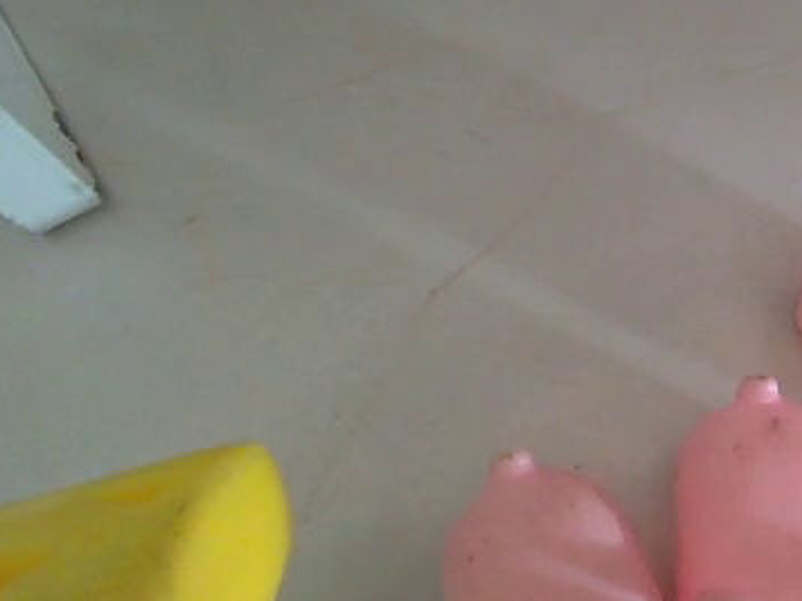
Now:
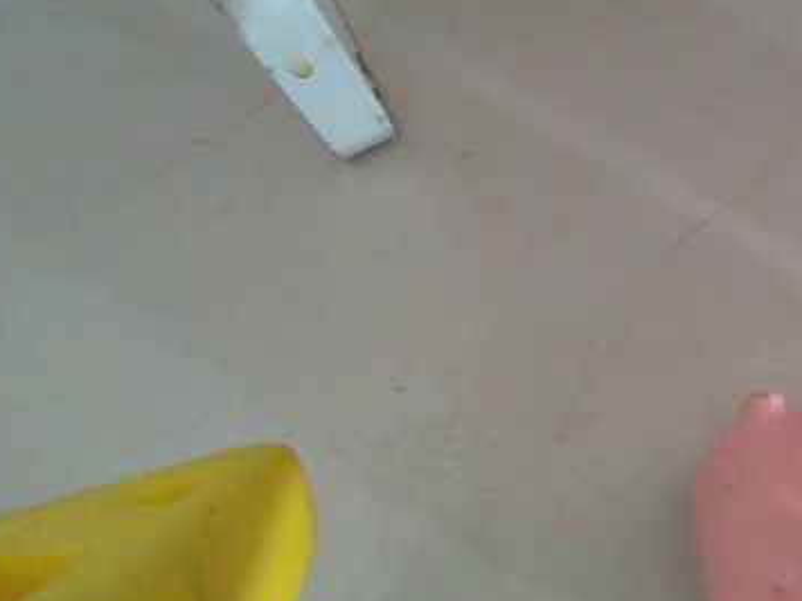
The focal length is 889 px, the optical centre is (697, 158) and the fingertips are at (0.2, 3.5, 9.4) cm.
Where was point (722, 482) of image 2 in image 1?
[465, 554]
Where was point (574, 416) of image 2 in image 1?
[316, 495]
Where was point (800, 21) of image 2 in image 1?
[558, 58]
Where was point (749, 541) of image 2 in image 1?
out of view
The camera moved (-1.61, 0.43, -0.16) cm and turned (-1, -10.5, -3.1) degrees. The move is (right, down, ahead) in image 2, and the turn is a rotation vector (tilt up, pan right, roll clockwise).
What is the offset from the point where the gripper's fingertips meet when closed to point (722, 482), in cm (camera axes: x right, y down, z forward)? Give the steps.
Same point in image 1: (465, 554)
Lens distortion: small
With the camera's turn undone = (465, 554) rotated by (1, 10.5, 3.1) degrees = (614, 515)
Shift in x = 614 - 722 = -108 px
Pixels from centre = 614 - 697 = -83 px
Depth = (focal length · move right - pixels from centre · move ahead) / shift = (889 · (-1.61) - (-83) · (-0.16)) / (-108) = (-1431.29 - 13.28) / (-108) = -1444.57 / (-108) = 13.4 cm
Right of the camera = (x - centre x) · depth / focal length = (722 - 697) · 13.4 / 889 = 0.4 cm
Down from the camera = (y - centre y) · depth / focal length = (482 - 158) · 13.4 / 889 = 4.9 cm
Offset = (right, down, depth) - fingertips = (0.4, 4.9, 13.4) - (0.2, 3.5, 9.4) = (0.2, 1.4, 4.0) cm
If I closed now, would that point be between the fingertips? no
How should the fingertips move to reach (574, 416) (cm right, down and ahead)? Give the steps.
Same point in image 1: (316, 495)
Lens distortion: small
With the camera's turn undone = (316, 495) rotated by (1, 10.5, 3.1) degrees = (483, 443)
Shift in x = 483 - 574 = -91 px
Pixels from centre = 483 - 697 = -214 px
Depth = (focal length · move right - pixels from centre · move ahead) / shift = (889 · (-1.61) - (-214) · (-0.16)) / (-91) = (-1431.29 - 34.24) / (-91) = -1465.53 / (-91) = 16.1 cm
Right of the camera = (x - centre x) · depth / focal length = (574 - 697) · 16.1 / 889 = -2.2 cm
Down from the camera = (y - centre y) · depth / focal length = (416 - 158) · 16.1 / 889 = 4.7 cm
Offset = (right, down, depth) - fingertips = (-2.2, 4.7, 16.1) - (0.2, 3.5, 9.4) = (-2.4, 1.2, 6.7) cm
If I closed now, would that point be between the fingertips? no
